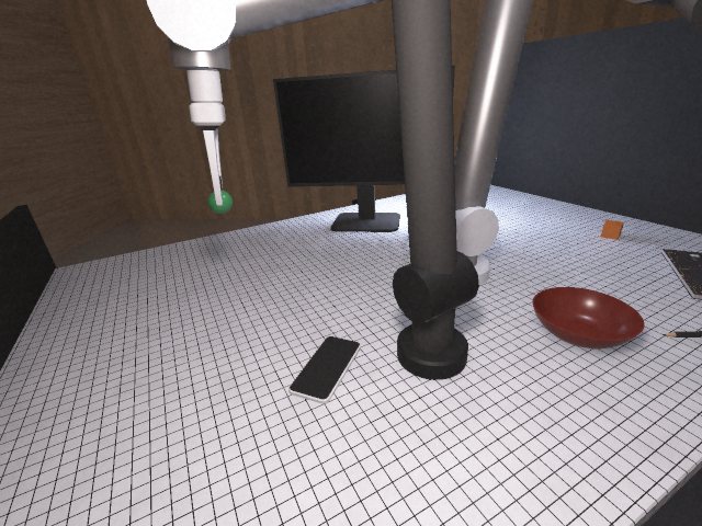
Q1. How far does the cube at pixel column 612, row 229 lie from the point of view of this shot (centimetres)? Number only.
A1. 96.2

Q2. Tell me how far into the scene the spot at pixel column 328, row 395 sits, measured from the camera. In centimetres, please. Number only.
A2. 52.3

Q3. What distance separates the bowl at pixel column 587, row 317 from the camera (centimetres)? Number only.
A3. 65.2

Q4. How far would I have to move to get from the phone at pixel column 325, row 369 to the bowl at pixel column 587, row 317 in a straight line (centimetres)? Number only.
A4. 48.3

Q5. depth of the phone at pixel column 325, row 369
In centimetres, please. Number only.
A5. 57.1

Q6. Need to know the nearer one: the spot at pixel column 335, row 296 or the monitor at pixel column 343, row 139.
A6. spot at pixel column 335, row 296

